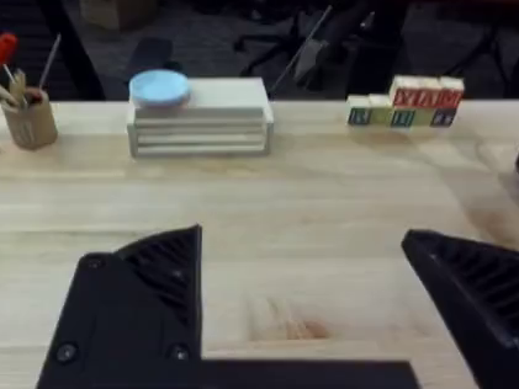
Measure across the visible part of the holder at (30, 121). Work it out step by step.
Actual size ≈ 5.7 cm
Edge pixels: (7, 126), (51, 112)
Size in pixels = √((51 - 7)² + (126 - 112)²) = 46 px
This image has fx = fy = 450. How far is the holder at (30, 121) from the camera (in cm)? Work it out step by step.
Depth = focal length × actual size / size in pixels = 450 × 5.7 / 46 = 55.8 cm
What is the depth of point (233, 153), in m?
0.591
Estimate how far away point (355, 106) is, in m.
0.637
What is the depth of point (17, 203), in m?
0.524
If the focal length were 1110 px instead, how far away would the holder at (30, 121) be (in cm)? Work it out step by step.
Depth = focal length × actual size / size in pixels = 1110 × 5.7 / 46 = 137.5 cm
